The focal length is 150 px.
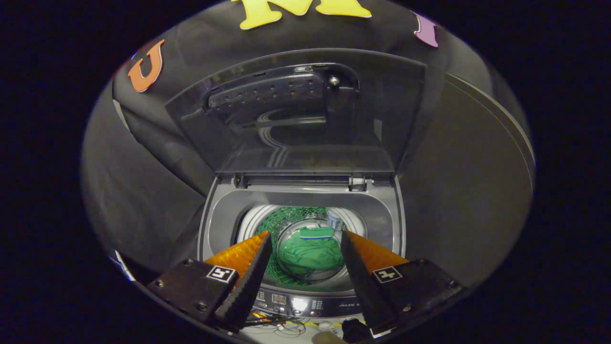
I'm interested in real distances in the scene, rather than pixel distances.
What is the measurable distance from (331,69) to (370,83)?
1.80 inches

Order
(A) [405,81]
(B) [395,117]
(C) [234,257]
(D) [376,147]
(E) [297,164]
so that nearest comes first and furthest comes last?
(C) [234,257] < (A) [405,81] < (B) [395,117] < (D) [376,147] < (E) [297,164]

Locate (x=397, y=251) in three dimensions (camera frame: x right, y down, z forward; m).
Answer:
(0.125, 0.126, 0.165)

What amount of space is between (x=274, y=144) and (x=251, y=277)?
0.653ft

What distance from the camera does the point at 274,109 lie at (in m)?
0.171

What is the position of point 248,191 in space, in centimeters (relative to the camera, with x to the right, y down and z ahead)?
(-10.9, 3.6, 25.9)

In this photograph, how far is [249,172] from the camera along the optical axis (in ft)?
0.904

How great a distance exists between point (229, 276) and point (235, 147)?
0.225m

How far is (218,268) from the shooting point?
0.066 m

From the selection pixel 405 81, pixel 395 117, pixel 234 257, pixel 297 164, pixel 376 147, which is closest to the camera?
pixel 234 257

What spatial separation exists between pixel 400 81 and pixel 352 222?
0.259 metres

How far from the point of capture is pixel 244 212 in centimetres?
30.6

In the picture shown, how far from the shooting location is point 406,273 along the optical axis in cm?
5.9

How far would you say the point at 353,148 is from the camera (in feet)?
0.702

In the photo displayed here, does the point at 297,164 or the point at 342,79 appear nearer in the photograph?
the point at 342,79

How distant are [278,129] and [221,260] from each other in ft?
0.610

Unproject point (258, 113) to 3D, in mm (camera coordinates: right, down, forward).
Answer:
(-67, -89, 177)

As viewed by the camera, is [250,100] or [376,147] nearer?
[250,100]

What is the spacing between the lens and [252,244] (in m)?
0.117

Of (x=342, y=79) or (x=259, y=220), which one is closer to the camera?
(x=342, y=79)

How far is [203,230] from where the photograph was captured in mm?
217

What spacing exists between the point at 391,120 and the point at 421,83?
0.073m

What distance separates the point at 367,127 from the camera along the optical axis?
0.179 metres
